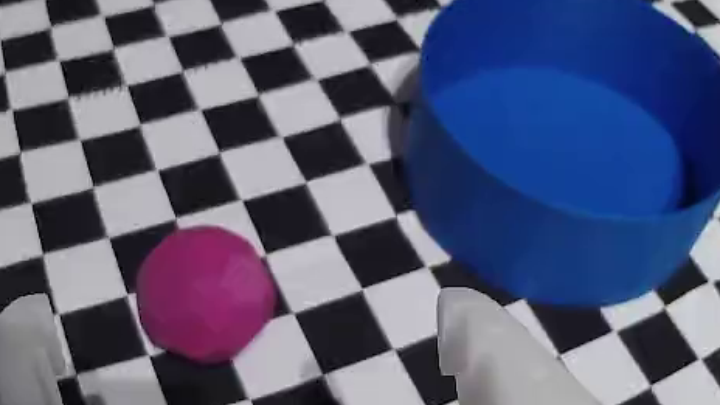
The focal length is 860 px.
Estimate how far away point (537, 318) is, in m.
0.229
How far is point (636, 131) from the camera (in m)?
0.281
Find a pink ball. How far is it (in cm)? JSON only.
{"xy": [205, 290], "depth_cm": 19.2}
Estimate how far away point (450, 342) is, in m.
0.110
